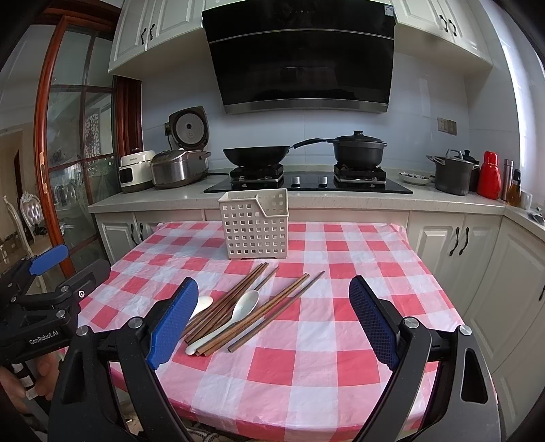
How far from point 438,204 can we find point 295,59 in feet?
2.94

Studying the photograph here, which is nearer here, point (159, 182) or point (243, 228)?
point (243, 228)

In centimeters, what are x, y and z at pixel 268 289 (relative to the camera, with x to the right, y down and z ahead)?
(-0.9, 12.2, 38.6)

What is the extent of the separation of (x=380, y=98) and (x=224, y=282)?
1135mm

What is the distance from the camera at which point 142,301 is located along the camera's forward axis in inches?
13.56

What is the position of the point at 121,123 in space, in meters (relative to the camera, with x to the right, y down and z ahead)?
(-1.117, -0.745, 1.101)

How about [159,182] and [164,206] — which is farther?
[159,182]

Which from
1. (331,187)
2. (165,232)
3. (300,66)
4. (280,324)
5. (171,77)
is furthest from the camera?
(171,77)

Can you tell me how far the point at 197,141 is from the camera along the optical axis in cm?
114.7

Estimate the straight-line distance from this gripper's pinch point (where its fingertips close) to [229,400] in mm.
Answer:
188

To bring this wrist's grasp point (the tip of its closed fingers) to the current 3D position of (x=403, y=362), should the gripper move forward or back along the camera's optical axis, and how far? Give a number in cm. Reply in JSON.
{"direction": "back", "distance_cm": 8.0}

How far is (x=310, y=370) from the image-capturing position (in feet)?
0.72

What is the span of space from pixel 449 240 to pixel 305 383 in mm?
821

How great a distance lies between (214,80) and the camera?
1.06 metres

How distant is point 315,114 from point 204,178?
2.436 ft

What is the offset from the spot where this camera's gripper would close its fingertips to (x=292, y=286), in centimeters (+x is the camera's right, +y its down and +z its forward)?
(3.3, 7.9, 25.1)

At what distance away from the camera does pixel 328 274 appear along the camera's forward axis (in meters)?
0.42

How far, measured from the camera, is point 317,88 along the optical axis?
898 mm

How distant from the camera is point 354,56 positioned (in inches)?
28.16

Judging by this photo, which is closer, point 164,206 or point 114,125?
point 164,206

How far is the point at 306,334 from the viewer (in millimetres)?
280

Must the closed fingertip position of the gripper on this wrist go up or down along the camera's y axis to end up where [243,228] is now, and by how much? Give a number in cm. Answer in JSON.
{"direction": "up", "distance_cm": 2.8}

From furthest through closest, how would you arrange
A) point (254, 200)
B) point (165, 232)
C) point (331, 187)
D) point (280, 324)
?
point (331, 187) > point (165, 232) > point (254, 200) > point (280, 324)

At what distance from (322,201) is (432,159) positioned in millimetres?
637

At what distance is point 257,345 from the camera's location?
265 mm

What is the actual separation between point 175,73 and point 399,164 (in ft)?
5.24

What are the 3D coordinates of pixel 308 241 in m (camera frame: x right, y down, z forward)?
(0.094, 0.046, 0.567)
